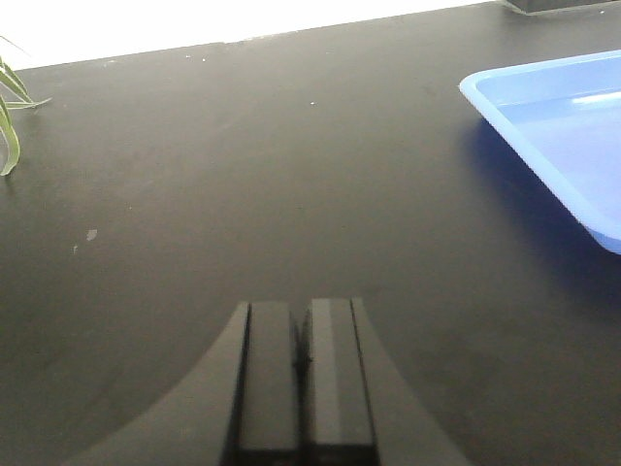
Q: Order the surface at x=96, y=258 and the surface at x=200, y=309 by distance to the camera: which is closest? Use a full sentence.
A: Between the surface at x=96, y=258 and the surface at x=200, y=309, the one closer to the camera is the surface at x=200, y=309.
Q: camera to the surface at x=217, y=383 distance pls
Use a full sentence.
A: The range from the camera to the surface at x=217, y=383 is 3.2 inches.
Q: Is it the surface at x=559, y=363 or the surface at x=566, y=95 that's closer to the camera? Use a full sentence.
A: Of the surface at x=559, y=363 and the surface at x=566, y=95, the camera is closer to the surface at x=559, y=363.
Q: I'm trying to tell which is farther from the camera, the surface at x=320, y=110 or the surface at x=533, y=330. Use a full sentence.
A: Looking at the surface at x=320, y=110 and the surface at x=533, y=330, the one further back is the surface at x=320, y=110.
